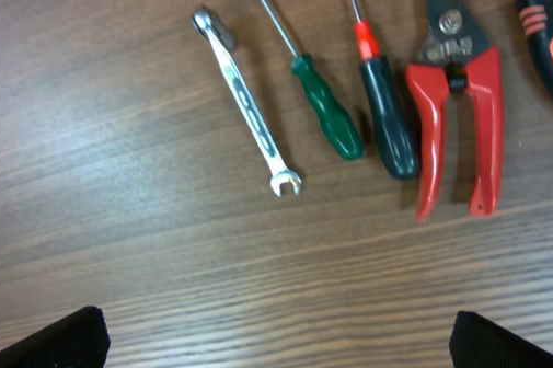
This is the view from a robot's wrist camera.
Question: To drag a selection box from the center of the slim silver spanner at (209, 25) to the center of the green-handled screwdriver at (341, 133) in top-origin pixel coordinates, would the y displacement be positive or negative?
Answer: Positive

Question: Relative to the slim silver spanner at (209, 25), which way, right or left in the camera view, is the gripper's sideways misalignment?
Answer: Right

